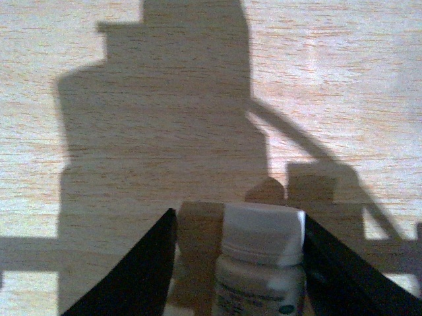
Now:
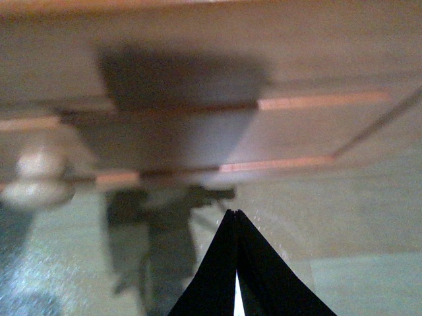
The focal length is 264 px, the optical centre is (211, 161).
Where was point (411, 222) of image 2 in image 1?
out of view
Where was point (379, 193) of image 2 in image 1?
out of view
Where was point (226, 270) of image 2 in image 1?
on the gripper
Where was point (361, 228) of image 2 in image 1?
out of view
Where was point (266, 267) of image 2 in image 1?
on the gripper
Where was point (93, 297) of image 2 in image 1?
out of view
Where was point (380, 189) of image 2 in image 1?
out of view
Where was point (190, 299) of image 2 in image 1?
on the gripper
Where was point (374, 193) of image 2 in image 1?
out of view
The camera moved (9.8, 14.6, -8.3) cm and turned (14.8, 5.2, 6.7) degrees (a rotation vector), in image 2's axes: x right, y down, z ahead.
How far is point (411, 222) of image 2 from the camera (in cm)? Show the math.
Match in image 1: out of view, so can't triangulate
Estimated depth ~ 41.8 cm
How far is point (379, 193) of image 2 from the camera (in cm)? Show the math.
Match in image 1: out of view, so can't triangulate
Estimated depth ~ 42.9 cm
